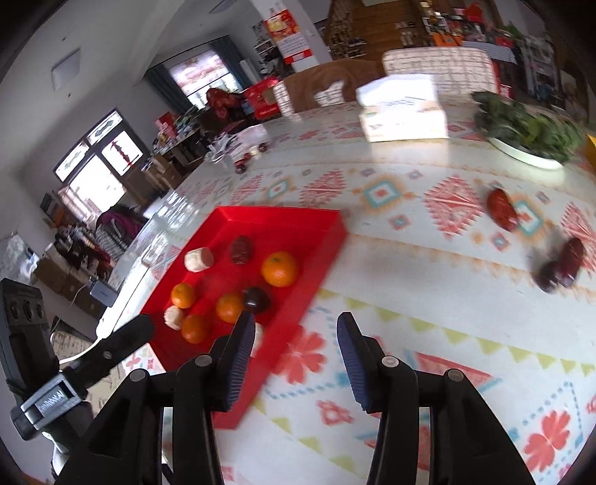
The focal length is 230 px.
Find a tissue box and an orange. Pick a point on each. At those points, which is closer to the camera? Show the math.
Tissue box: at (386, 122), depth ≈ 29.6 cm
Orange: at (280, 270), depth ≈ 21.9 cm
Compare the depths: 21.9 < 29.6
Closer to the camera: orange
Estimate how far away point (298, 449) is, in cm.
13.2
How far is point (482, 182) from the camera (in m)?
0.196
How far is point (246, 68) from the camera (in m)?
4.932
